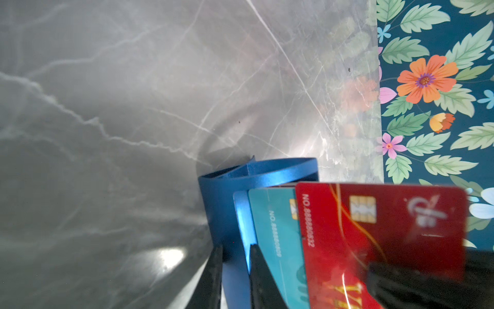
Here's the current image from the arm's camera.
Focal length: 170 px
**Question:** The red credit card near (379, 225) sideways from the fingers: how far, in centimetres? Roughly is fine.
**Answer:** 5 right

